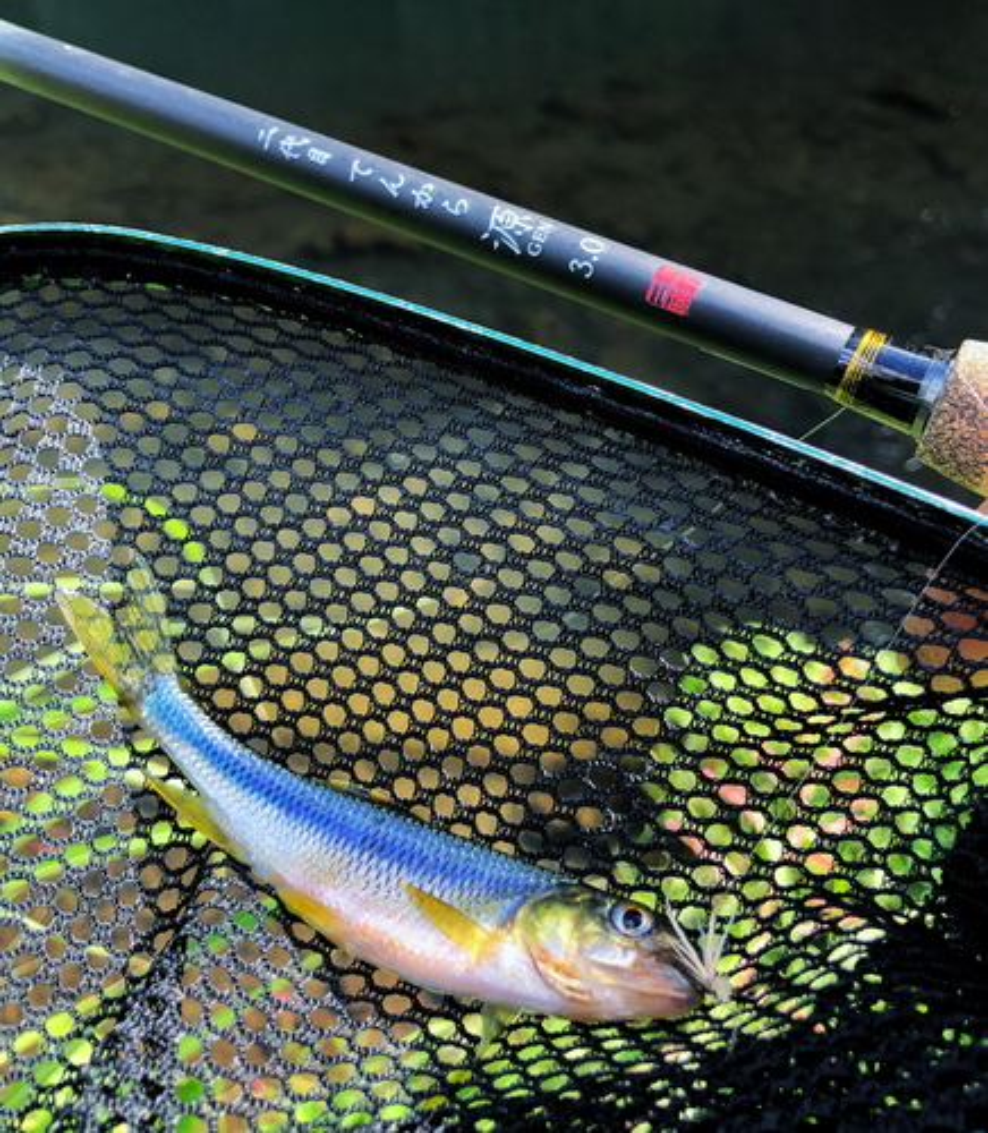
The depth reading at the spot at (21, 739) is 24 centimetres.
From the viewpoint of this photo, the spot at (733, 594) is 24 centimetres away.
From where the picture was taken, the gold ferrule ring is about 23 centimetres away.
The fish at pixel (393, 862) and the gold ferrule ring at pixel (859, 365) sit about 11 centimetres from each other.
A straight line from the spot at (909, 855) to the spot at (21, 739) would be 15 centimetres long.
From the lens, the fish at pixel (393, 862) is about 23 centimetres away.
